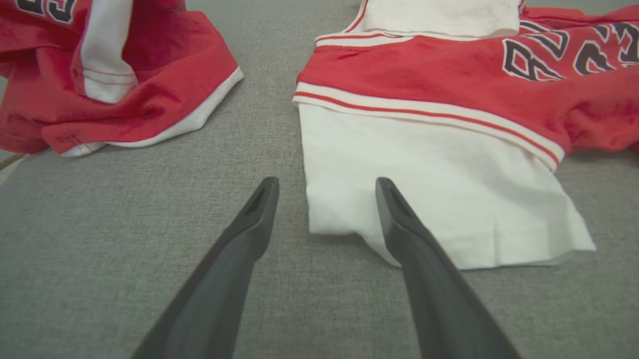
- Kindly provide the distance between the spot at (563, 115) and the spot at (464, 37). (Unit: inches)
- I'd say 4.8 inches.
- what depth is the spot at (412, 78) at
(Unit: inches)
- Approximately 6.4 inches.
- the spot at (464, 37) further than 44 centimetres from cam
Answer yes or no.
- No.
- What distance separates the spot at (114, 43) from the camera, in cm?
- 12.6 centimetres, roughly.
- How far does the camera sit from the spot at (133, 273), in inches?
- 4.4 inches, roughly.
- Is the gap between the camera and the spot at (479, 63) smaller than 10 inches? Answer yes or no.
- Yes.
